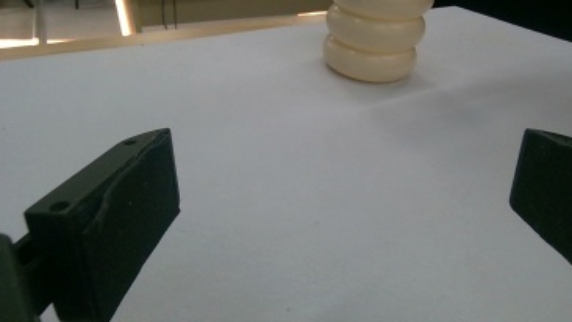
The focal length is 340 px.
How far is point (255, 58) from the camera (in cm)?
38.3
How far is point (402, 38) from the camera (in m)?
0.325
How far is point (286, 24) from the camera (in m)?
0.549
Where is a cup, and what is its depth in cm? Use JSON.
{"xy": [378, 22], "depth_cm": 31.9}
